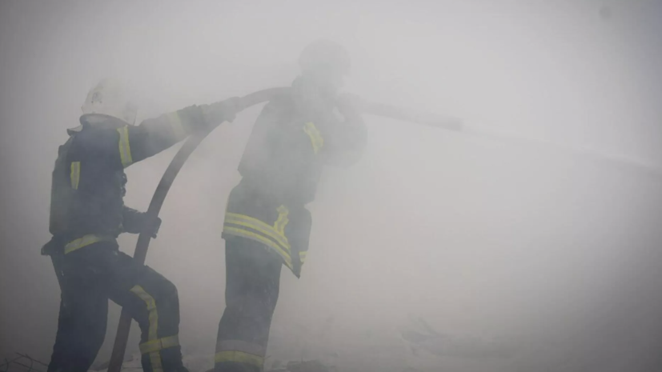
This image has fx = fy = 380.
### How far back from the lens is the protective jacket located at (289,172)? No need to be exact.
Approximately 192 cm.

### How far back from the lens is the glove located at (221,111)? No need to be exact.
Approximately 191 cm.

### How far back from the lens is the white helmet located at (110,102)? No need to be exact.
Approximately 205 cm.

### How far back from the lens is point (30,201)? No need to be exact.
Approximately 227 cm.

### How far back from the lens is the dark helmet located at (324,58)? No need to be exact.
Approximately 220 cm.

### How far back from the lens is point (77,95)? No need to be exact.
Approximately 229 cm.

